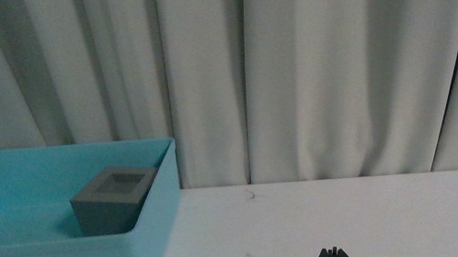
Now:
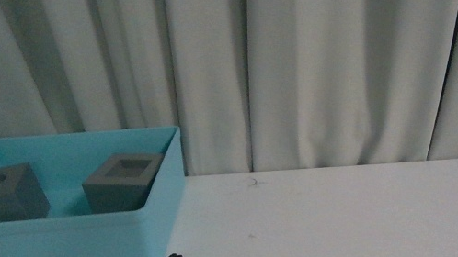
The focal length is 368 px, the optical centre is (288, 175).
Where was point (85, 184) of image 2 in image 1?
[73, 201]
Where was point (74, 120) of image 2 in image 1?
[62, 131]
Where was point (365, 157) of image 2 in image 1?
[367, 168]
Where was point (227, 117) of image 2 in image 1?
[224, 127]
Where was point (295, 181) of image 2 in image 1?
[295, 193]
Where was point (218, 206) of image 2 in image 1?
[214, 221]
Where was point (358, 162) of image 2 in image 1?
[360, 173]
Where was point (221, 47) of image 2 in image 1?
[217, 55]
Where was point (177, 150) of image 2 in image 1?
[172, 163]
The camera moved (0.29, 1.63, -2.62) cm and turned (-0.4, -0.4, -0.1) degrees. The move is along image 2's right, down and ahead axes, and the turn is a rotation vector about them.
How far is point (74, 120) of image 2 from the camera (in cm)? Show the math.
Match in image 1: (62, 131)
Lens distortion: small
Without the rotation = (62, 131) rotated by (0.4, 0.4, 0.1) degrees = (65, 128)
Parallax in x = 65 − 74 = -9 px, too small to triangulate
Depth by eye ≈ 58.7 cm
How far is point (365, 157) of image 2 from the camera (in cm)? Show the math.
Match in image 1: (367, 168)
Lens distortion: small
Without the rotation = (367, 168) rotated by (0.4, 0.4, 0.1) degrees = (370, 166)
Parallax in y = 166 − 157 = 9 px, too small to triangulate
Depth by eye ≈ 68.5 cm
